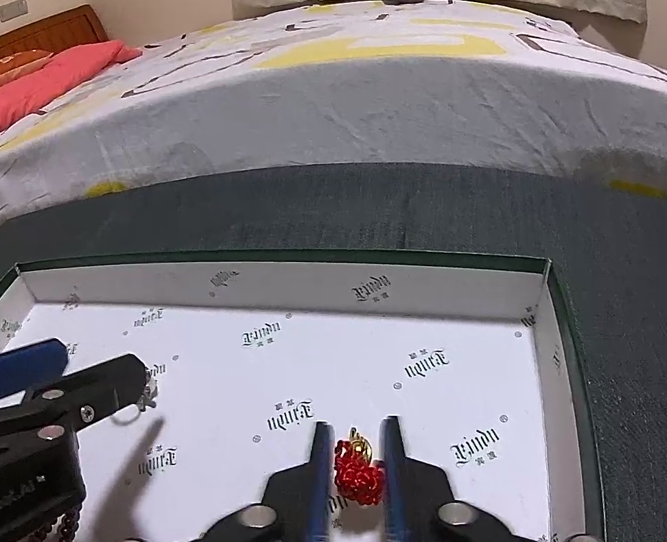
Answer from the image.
[INFO] depth reading for the spot at [317, 354] (millimetres): 180
[INFO] the spot at [545, 2] depth estimate (millimetres): 1205
[INFO] the spot at [630, 41] distance from lens (millimetres): 1241
[INFO] Euclidean the spot at [344, 221]–the spot at [545, 2] (millimetres): 1561
[INFO] the spot at [135, 125] camera range (millimetres): 424
